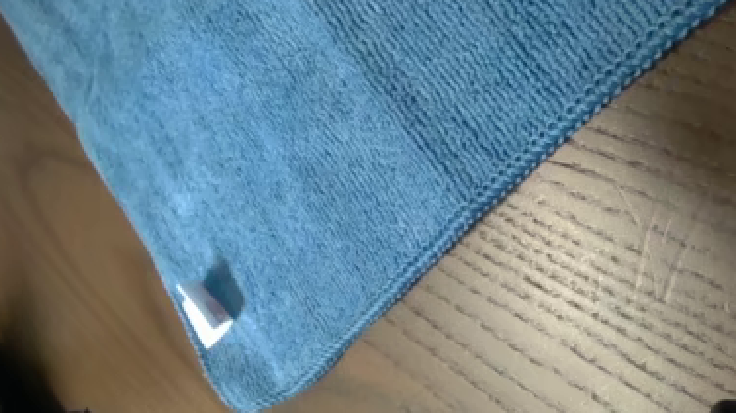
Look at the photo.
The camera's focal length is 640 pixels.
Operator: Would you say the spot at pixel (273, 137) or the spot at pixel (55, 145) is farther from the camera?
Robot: spot at pixel (55, 145)
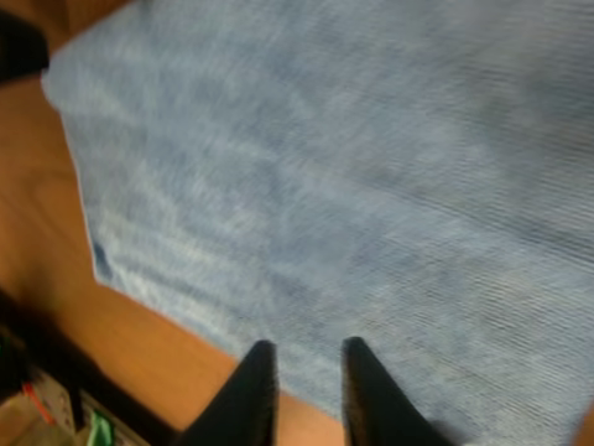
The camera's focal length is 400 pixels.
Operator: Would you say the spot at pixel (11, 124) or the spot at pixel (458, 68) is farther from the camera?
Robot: spot at pixel (11, 124)
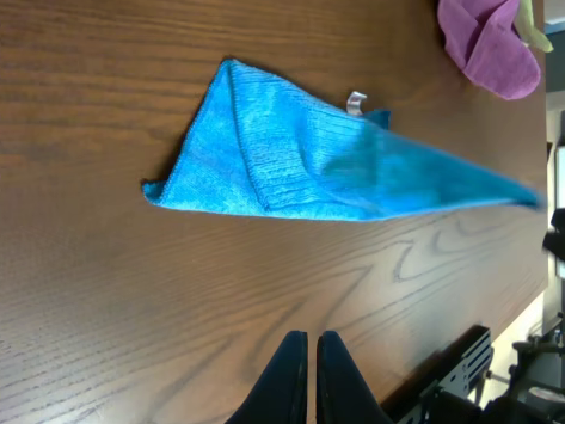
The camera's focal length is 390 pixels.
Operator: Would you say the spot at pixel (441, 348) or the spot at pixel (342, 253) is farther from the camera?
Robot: spot at pixel (441, 348)
